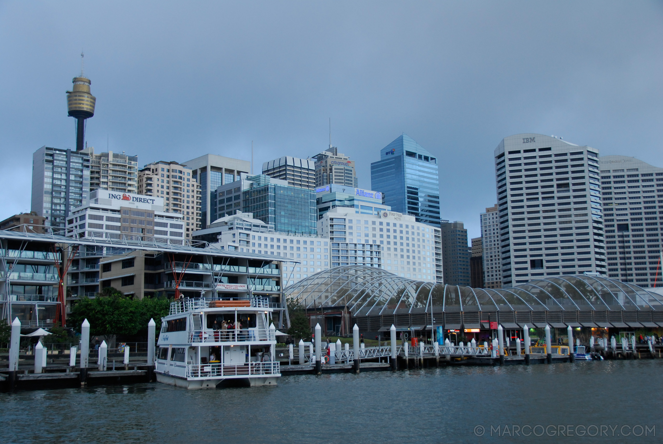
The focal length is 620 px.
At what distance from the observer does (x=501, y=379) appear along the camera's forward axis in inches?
2196

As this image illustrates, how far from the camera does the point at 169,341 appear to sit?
54.9 meters

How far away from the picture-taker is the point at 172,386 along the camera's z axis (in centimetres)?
5122

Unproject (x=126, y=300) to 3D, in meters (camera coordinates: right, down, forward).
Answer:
(-24.67, 9.40, 74.25)

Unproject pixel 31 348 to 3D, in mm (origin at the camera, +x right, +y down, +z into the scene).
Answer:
(-33523, 14124, 68875)

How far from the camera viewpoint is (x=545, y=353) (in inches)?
3002

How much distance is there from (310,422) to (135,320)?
43.4 meters

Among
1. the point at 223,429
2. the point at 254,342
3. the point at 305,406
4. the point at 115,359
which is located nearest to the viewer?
the point at 223,429

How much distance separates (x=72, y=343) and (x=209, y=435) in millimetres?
42261

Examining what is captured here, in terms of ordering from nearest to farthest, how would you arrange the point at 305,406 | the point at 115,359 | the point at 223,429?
the point at 223,429, the point at 305,406, the point at 115,359

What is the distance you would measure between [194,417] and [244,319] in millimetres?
13823

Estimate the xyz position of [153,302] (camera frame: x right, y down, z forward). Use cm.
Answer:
(-2219, 1003, 7694)

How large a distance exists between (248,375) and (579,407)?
23644 mm

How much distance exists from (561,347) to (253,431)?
2188 inches

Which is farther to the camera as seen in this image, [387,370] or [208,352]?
[387,370]

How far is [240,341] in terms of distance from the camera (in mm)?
48344

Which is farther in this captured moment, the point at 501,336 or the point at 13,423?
the point at 501,336

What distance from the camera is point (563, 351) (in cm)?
7731

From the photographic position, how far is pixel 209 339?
48.0m

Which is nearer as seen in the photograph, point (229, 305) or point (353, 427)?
point (353, 427)

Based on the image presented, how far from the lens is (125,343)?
69.9m

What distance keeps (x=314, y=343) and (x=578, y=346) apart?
33997mm

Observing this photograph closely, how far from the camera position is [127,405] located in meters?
41.4
